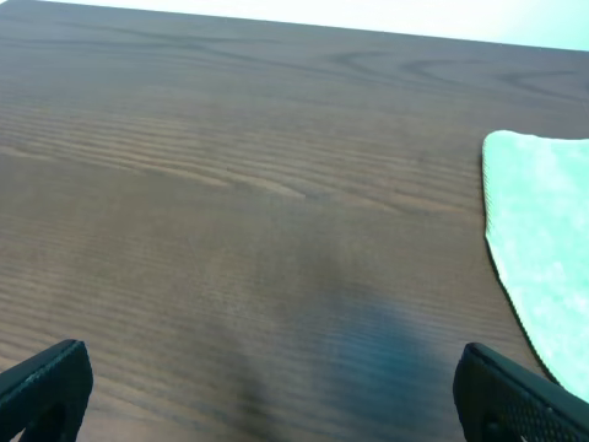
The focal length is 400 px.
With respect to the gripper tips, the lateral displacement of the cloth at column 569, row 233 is 22.5 cm to the right.
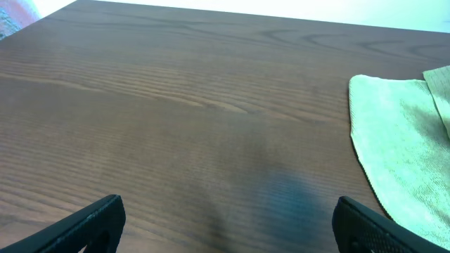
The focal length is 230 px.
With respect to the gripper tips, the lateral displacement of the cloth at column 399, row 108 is 25.0 cm to the right.
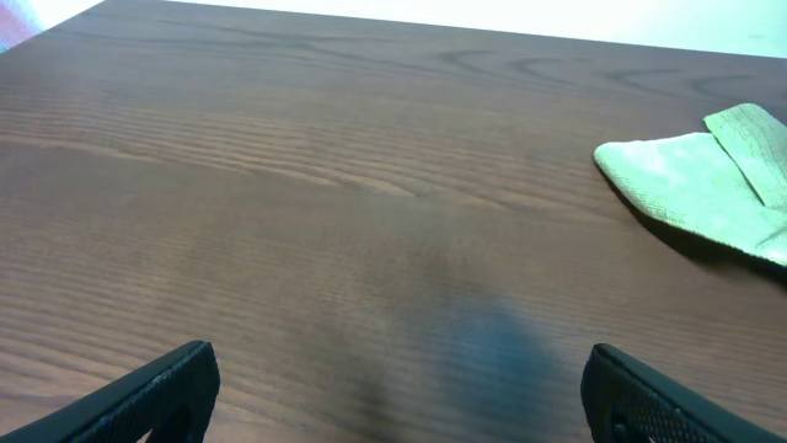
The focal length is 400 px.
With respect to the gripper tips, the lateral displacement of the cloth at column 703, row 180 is 25.7 cm to the right.
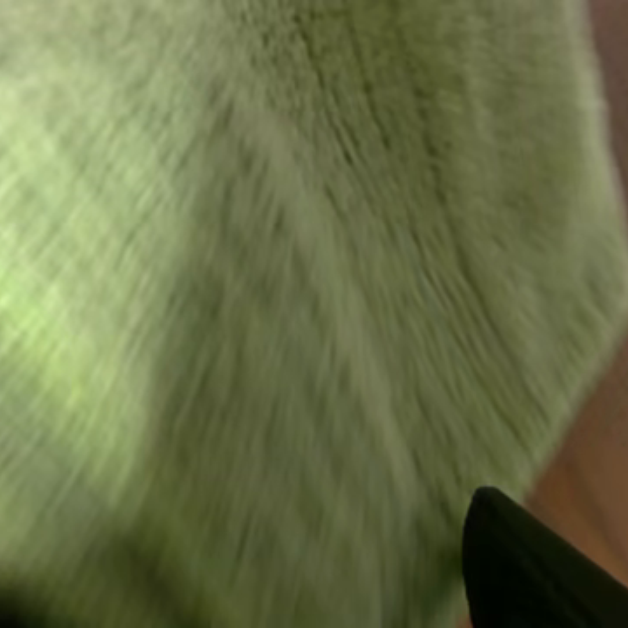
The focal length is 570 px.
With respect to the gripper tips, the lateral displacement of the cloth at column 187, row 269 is 2.3 cm to the left.
